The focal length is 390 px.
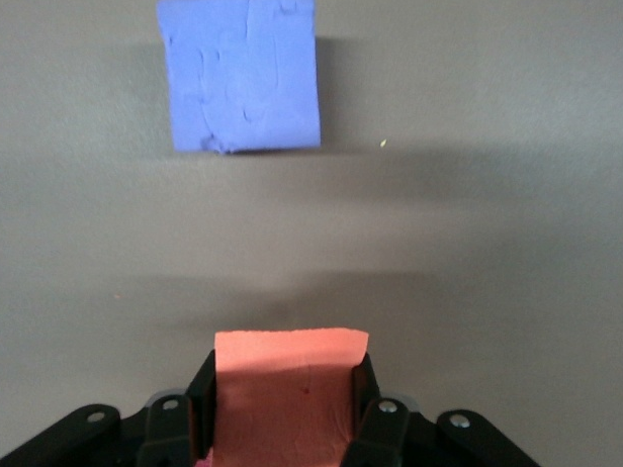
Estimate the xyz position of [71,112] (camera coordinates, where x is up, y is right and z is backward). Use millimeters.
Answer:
(67, -133, -217)

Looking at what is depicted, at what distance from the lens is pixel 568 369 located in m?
0.255

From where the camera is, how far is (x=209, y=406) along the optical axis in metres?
0.131

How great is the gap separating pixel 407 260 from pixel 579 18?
159mm

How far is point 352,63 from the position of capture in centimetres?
21.3

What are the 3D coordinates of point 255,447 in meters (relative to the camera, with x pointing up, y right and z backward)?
(-0.071, -0.019, -0.128)

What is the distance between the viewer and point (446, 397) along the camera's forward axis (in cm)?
25.8

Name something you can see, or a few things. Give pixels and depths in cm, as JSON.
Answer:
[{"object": "purple-blue cube", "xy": [240, 72], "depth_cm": 15.9}, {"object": "orange block", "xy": [291, 404], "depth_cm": 13.2}]

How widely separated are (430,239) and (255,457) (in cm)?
15.7

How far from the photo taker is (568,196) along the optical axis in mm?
229

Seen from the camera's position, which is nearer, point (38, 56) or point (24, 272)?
point (38, 56)

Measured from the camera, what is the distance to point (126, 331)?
0.807ft

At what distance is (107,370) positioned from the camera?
252mm

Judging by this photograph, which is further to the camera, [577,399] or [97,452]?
[577,399]

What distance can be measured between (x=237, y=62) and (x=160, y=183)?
3.85 inches

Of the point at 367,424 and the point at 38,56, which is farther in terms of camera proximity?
the point at 38,56

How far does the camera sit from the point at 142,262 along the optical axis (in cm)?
23.6
